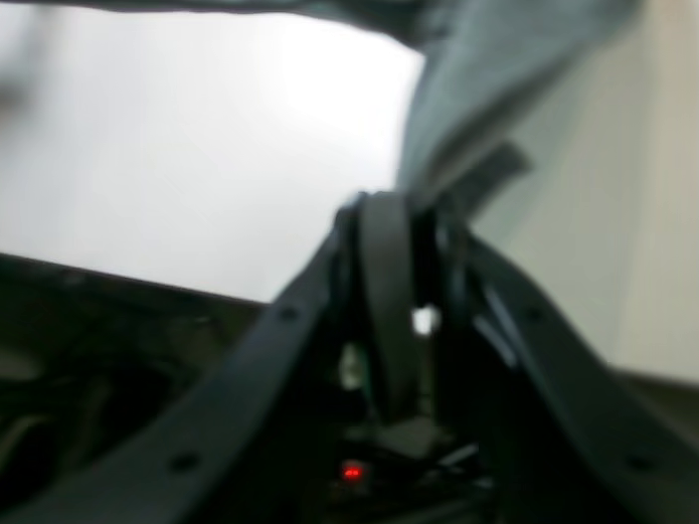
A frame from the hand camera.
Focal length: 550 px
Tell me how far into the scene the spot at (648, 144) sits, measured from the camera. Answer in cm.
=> 19.5 centimeters.
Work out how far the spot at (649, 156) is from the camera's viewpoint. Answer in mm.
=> 194 millimeters.
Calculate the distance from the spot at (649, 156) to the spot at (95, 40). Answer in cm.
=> 32.5 centimeters.
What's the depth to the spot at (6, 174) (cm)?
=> 35.5 centimeters.
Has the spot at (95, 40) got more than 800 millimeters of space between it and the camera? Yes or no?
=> No.
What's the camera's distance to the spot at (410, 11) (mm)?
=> 250 millimeters.
